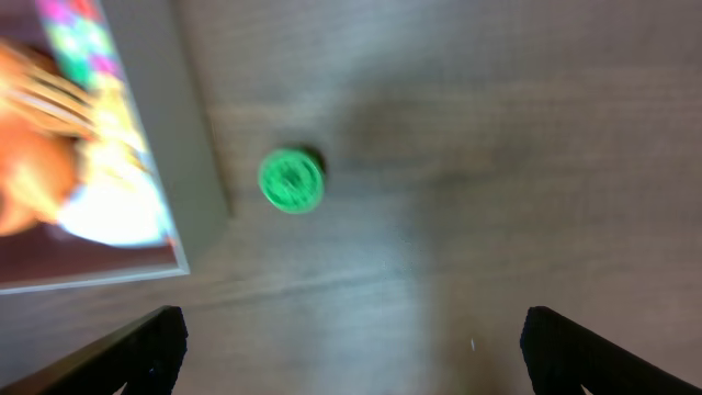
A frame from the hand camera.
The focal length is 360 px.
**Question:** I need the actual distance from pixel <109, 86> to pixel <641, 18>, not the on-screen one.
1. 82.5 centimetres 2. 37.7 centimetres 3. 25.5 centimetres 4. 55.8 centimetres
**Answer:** 2

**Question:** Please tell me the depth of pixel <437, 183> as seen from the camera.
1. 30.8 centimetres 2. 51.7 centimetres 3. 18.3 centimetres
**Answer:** 1

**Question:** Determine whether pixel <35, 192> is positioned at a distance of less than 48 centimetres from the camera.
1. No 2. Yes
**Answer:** 2

